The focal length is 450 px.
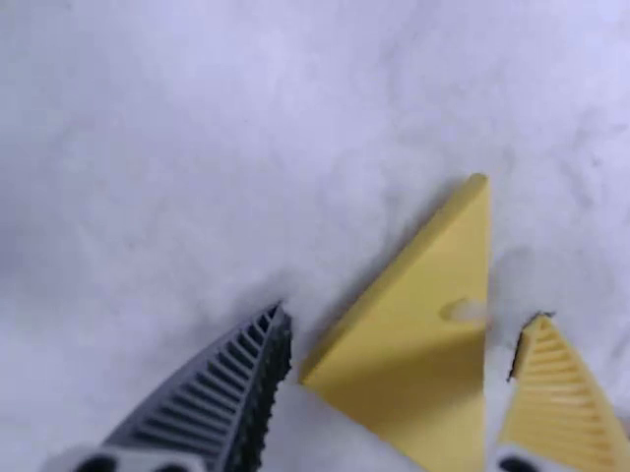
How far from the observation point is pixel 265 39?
94 millimetres

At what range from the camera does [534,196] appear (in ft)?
0.363

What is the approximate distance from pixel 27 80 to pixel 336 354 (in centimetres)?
9.5

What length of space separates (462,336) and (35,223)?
4.31 inches

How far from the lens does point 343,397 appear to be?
120 mm

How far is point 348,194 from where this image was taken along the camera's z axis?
4.31 inches

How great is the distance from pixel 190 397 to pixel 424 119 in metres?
0.079

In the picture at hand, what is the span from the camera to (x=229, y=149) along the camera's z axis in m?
0.103

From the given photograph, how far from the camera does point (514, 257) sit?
11.9 cm

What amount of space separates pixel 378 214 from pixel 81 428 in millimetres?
105

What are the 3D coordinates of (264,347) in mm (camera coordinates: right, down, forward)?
(-10, 28, 108)

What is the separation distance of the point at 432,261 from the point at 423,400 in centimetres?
4.0

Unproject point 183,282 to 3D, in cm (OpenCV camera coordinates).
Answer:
(-3.1, 1.4, 11.6)

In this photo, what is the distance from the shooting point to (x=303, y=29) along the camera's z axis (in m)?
0.094

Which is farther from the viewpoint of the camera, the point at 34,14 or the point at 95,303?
the point at 95,303

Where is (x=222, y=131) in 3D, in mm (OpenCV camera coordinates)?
(-19, -22, 102)

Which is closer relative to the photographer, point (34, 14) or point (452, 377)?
point (34, 14)

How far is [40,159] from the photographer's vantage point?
10.3cm

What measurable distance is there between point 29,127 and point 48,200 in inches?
0.68

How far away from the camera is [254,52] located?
9.5 cm
